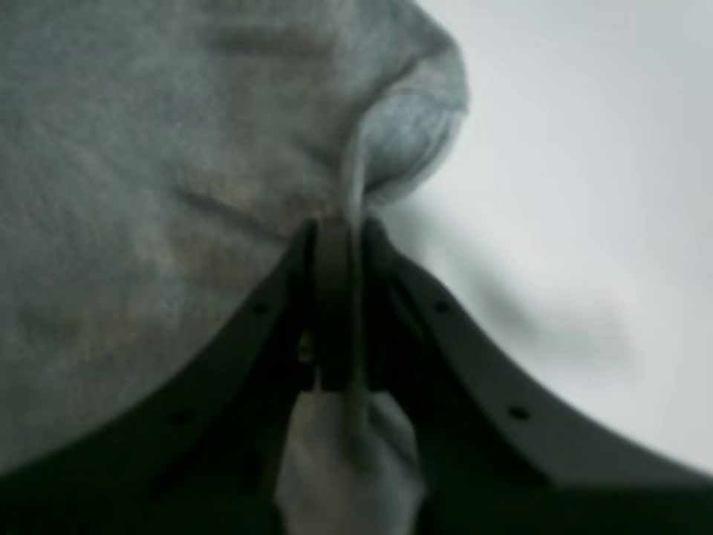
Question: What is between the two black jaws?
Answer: A fold of grey cloth

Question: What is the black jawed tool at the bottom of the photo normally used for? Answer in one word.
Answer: Gripping

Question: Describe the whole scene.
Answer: A black gripper reaches in from the bottom of the view and its jaws are closed around a fold of grey fabric. The fabric fills much of the left side, and a plain pale surface shows on the right. The picture is rather blurry.

Question: How far does the point at x=97, y=186 sit from the surface at x=671, y=136? Roughly is fine.
Answer: Roughly 0.18 metres.

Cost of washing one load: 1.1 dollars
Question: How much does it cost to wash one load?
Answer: Washing one load costs 1.1 dollars.

Question: Range to the point at x=97, y=186? Roughly is fine.
Answer: It's roughly 0.13 metres from the lens.

